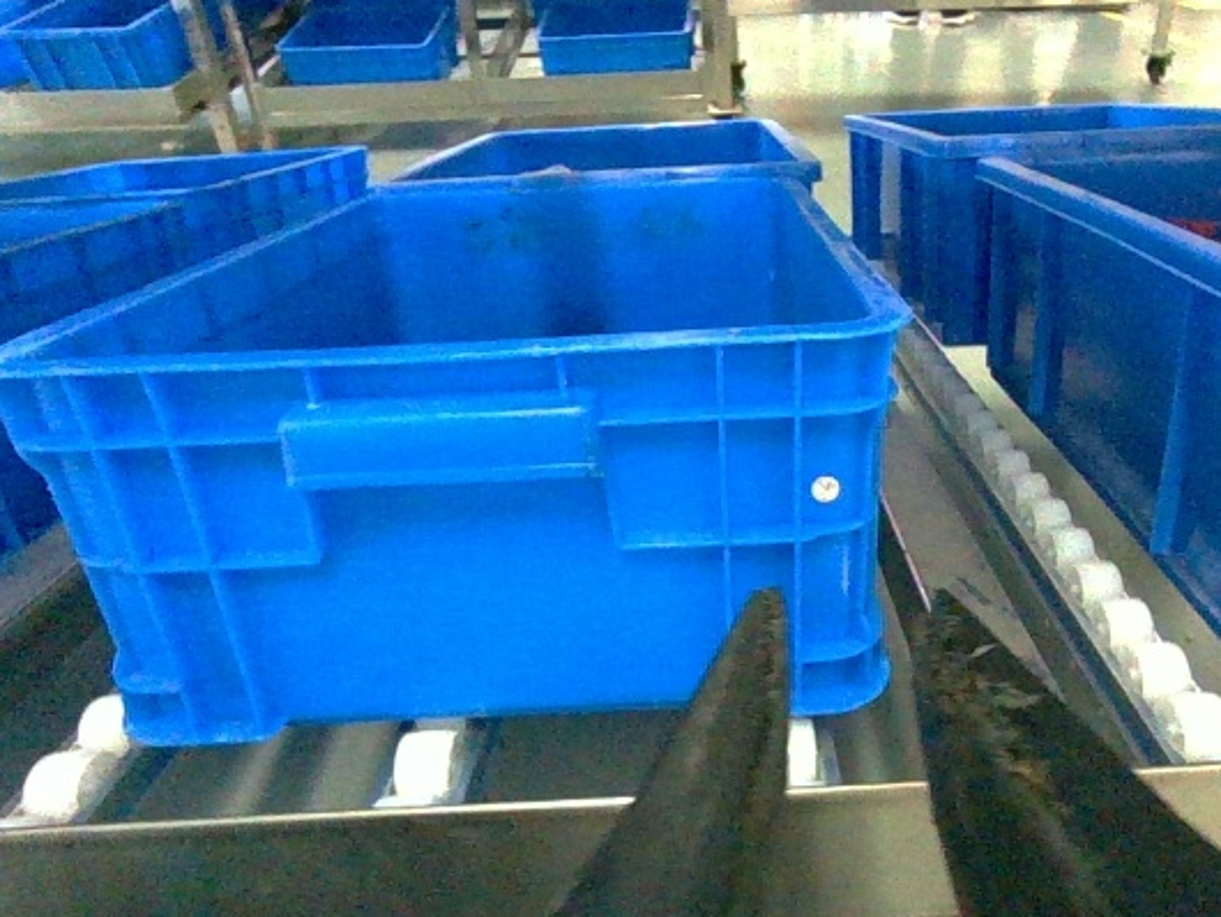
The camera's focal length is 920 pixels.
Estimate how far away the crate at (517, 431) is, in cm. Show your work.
True span ~ 30.1 cm
Endpoints: (21, 456), (886, 414)
Span in pixels = sqrt((886 - 21)**2 + (456 - 414)**2) = 866 px
Distance from the camera = focal length * true span / span in pixels = 920 * 30.1 / 866 = 32.0 cm
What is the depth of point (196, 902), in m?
0.316
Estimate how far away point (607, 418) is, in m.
0.307
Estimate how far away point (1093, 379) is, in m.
0.561
